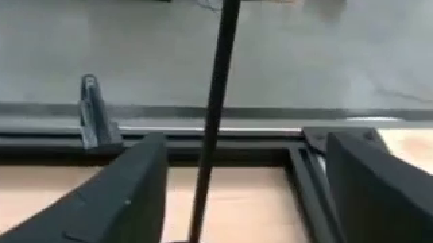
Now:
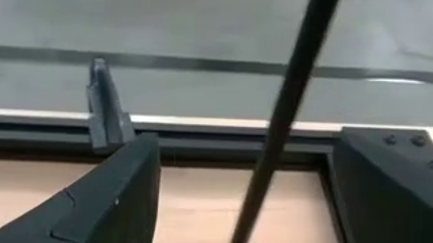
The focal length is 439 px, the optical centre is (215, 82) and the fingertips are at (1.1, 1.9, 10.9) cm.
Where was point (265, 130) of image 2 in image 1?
[237, 132]
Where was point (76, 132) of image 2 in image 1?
[69, 139]
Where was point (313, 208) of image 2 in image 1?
[280, 196]
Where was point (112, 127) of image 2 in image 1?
[103, 133]
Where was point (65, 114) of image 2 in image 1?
[57, 125]
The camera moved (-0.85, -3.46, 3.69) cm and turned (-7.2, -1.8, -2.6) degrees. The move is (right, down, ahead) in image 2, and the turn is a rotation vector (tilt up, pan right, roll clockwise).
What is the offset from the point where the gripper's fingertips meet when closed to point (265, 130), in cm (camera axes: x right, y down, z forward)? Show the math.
In image 1: (237, 132)
Lens distortion: small
With the camera's turn undone = (237, 132) rotated by (7.2, 1.8, 2.6) degrees = (250, 78)
Shift in y = 78 − 130 = -52 px
Pixels from centre = 78 − 82 = -4 px
Depth = (focal length × move down − pixels from centre × move ahead) ÷ shift = (439 × (-3.46) − (-4) × 3.69) ÷ (-52) = (-1518.94 − (-14.76)) ÷ (-52) = -1504.18 ÷ (-52) = 28.9 cm
Right of the camera = (x − centre x) × depth ÷ focal length = (265 − 215) × 28.9 ÷ 439 = 3.3 cm
Down from the camera = (y − centre y) × depth ÷ focal length = (130 − 82) × 28.9 ÷ 439 = 3.2 cm
Offset = (right, down, depth) − fingertips = (3.3, 3.2, 28.9) − (1.1, 1.9, 10.9) = (2.2, 1.3, 18.0) cm
Between the fingers? no
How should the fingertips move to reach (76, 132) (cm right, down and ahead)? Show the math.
In image 1: (69, 139)
Lens distortion: small
With the camera's turn undone = (69, 139) rotated by (7.2, 1.8, 2.6) degrees = (84, 77)
Shift in y = 77 − 132 = -55 px
Pixels from centre = 77 − 82 = -5 px
Depth = (focal length × move down − pixels from centre × move ahead) ÷ shift = (439 × (-3.46) − (-5) × 3.69) ÷ (-55) = (-1518.94 − (-18.45)) ÷ (-55) = -1500.49 ÷ (-55) = 27.3 cm
Right of the camera = (x − centre x) × depth ÷ focal length = (76 − 215) × 27.3 ÷ 439 = -8.6 cm
Down from the camera = (y − centre y) × depth ÷ focal length = (132 − 82) × 27.3 ÷ 439 = 3.1 cm
Offset = (right, down, depth) − fingertips = (-8.6, 3.1, 27.3) − (1.1, 1.9, 10.9) = (-9.7, 1.2, 16.4) cm
Between the fingers? no
